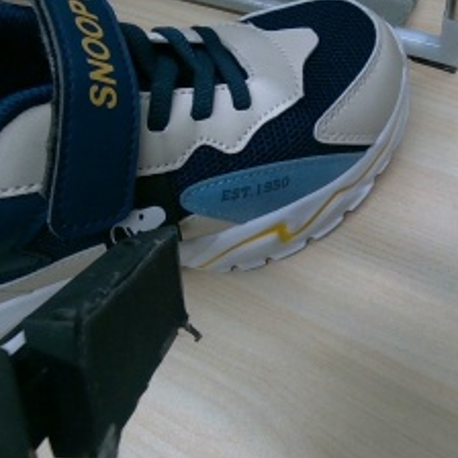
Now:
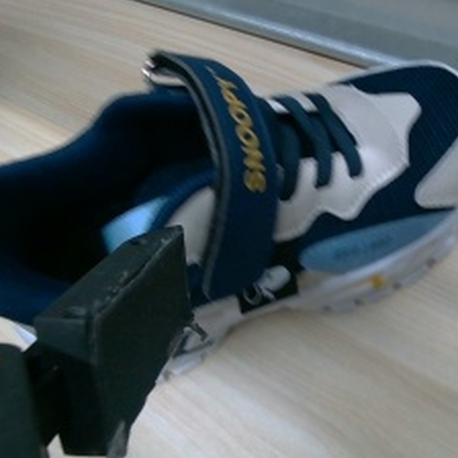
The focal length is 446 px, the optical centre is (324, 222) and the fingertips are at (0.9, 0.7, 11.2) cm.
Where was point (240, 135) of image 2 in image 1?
[87, 47]
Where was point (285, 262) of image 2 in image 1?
[161, 203]
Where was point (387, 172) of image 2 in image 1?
[279, 104]
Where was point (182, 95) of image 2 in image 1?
[29, 11]
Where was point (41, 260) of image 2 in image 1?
out of view
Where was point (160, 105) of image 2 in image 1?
[0, 19]
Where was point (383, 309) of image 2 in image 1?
[294, 266]
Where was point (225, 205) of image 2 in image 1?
[62, 119]
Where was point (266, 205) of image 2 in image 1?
[122, 125]
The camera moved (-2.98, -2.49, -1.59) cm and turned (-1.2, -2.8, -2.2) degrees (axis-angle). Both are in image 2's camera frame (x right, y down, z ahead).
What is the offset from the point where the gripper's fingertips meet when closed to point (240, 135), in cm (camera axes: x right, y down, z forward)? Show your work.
In image 1: (87, 47)
Lens distortion: small
Corrected for the turn = (87, 47) rotated by (1.2, 2.8, 2.2) degrees = (119, 32)
Parallax in x = 119 - 240 = -121 px
Pixels from centre = 119 - 324 = -205 px
Depth = (focal length * move right - pixels from centre * move ahead) / parallax = (446 * (-2.98) - (-205) * (-1.59)) / (-121) = (-1329.08 - 325.95) / (-121) = -1655.03 / (-121) = 13.7 cm
Right of the camera = (x - centre x) * depth / focal length = (240 - 324) * 13.7 / 446 = -2.6 cm
Down from the camera = (y - centre y) * depth / focal length = (135 - 222) * 13.7 / 446 = -2.7 cm
From the fingertips = (right, down, depth) - fingertips = (-2.6, -2.7, 13.7) - (0.9, 0.7, 11.2) = (-3.5, -3.4, 2.5) cm
Would closing now pinch that exact spot? no
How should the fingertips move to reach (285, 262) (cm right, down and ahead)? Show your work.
In image 1: (161, 203)
Lens distortion: small
Corrected for the turn = (161, 203) rotated by (1.2, 2.8, 2.2) degrees = (186, 188)
Parallax in x = 186 - 285 = -99 px
Pixels from centre = 186 - 324 = -138 px
Depth = (focal length * move right - pixels from centre * move ahead) / parallax = (446 * (-2.98) - (-138) * (-1.59)) / (-99) = (-1329.08 - 219.42) / (-99) = -1548.5 / (-99) = 15.6 cm
Right of the camera = (x - centre x) * depth / focal length = (285 - 324) * 15.6 / 446 = -1.4 cm
Down from the camera = (y - centre y) * depth / focal length = (262 - 222) * 15.6 / 446 = 1.4 cm
From the fingertips = (right, down, depth) - fingertips = (-1.4, 1.4, 15.6) - (0.9, 0.7, 11.2) = (-2.3, 0.7, 4.4) cm
Would closing now pinch that exact spot? no
